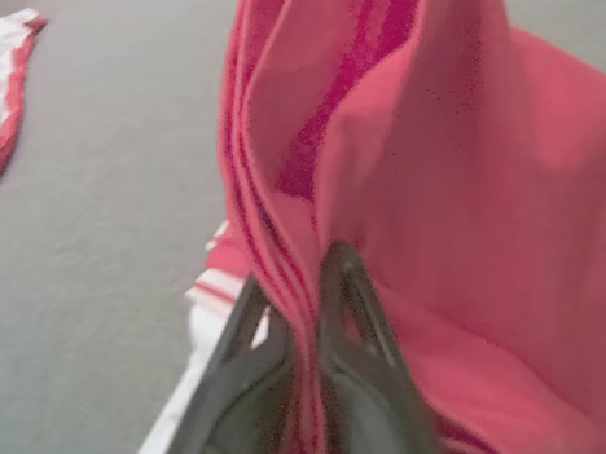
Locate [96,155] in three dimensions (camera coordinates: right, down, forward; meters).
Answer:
(-0.129, -0.044, 0.395)

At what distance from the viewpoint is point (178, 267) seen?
304 mm

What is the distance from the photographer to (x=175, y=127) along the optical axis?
366mm

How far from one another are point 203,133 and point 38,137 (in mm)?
170

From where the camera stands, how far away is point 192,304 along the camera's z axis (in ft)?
0.941

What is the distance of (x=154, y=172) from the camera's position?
354 millimetres

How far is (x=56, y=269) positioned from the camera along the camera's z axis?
0.356 metres

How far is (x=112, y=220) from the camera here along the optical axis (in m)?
0.350

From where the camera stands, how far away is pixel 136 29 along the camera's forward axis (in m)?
0.474

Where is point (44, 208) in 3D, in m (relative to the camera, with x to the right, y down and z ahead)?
(-0.160, -0.011, 0.393)

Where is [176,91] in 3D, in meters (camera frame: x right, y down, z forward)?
(-0.077, -0.083, 0.387)

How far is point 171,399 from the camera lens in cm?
25.6

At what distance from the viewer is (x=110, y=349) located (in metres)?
0.303
